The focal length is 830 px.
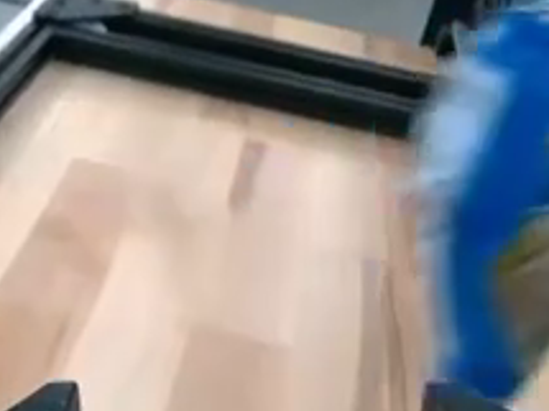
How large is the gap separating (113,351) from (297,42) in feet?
1.218

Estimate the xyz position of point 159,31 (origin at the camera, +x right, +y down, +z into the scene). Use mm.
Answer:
(-83, -122, 594)

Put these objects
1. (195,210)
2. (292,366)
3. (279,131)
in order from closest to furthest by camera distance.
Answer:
1. (292,366)
2. (195,210)
3. (279,131)

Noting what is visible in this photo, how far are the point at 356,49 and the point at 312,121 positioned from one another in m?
0.134

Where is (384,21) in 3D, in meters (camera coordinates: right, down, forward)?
(0.401, -0.686, 3.251)

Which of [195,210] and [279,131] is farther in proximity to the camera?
[279,131]

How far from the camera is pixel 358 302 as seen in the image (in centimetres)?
40.2

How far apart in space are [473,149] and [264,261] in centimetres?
22.7

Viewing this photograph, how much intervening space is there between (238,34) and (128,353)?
33.6 centimetres

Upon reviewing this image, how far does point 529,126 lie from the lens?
0.192 metres

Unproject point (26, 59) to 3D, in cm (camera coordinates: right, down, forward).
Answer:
(-15.5, -9.0, 50.9)

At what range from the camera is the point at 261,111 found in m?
0.553

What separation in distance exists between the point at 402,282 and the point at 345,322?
0.172 ft

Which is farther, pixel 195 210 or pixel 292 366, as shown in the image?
pixel 195 210

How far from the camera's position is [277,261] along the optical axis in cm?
41.4

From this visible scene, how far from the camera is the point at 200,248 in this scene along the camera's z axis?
410 mm

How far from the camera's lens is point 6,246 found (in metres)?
0.377

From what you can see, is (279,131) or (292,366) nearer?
(292,366)

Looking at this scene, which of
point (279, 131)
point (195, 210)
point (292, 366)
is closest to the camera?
point (292, 366)

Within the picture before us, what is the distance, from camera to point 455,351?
205 millimetres

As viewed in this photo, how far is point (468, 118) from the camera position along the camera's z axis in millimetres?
197

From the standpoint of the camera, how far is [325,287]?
40.6 cm
